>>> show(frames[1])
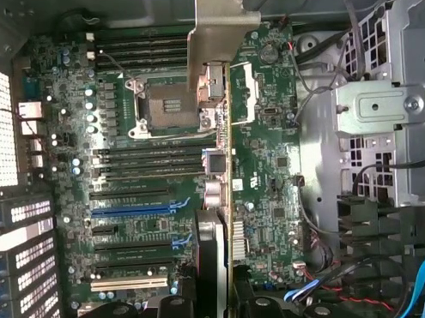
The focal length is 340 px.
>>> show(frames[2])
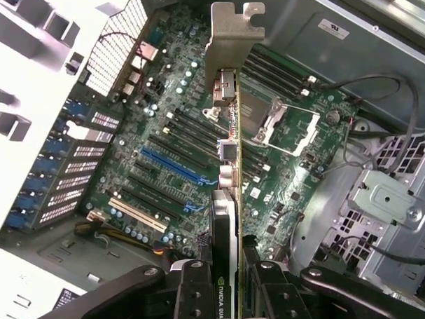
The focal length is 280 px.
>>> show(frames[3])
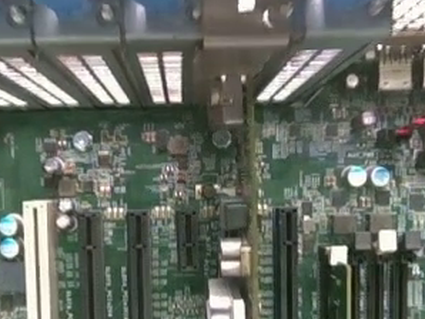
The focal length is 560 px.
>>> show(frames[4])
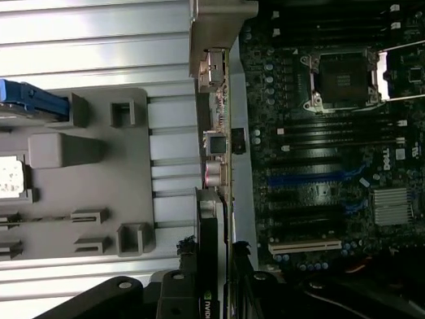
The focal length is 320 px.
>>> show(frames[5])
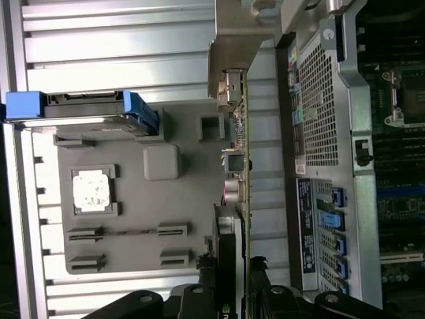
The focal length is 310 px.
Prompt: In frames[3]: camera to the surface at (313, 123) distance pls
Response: Roughly 24.1 centimeters

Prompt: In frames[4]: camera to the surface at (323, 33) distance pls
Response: Roughly 39.1 centimeters

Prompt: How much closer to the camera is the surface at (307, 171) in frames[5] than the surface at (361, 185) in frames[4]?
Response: 6.4 centimeters

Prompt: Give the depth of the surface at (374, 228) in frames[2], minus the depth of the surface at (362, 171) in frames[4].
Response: -6.6 centimeters

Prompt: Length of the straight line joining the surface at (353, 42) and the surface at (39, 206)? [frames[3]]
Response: Roughly 14.1 centimeters

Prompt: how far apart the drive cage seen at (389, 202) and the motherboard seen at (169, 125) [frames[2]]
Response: Roughly 28.7 centimeters

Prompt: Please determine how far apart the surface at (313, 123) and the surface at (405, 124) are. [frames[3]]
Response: Roughly 3.9 centimeters

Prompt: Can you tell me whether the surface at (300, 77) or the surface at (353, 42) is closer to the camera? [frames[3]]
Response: The surface at (353, 42)

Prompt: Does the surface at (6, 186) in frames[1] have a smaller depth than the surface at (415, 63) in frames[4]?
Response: Yes

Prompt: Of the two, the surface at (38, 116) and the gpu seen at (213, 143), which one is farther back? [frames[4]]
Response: The surface at (38, 116)

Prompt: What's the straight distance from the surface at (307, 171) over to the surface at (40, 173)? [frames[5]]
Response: Roughly 33.2 centimeters

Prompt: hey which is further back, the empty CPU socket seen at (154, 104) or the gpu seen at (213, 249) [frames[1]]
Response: The empty CPU socket

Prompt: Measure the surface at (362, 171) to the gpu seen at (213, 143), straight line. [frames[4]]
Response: Roughly 31.4 centimeters

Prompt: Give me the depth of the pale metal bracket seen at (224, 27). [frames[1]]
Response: Roughly 12.7 centimeters

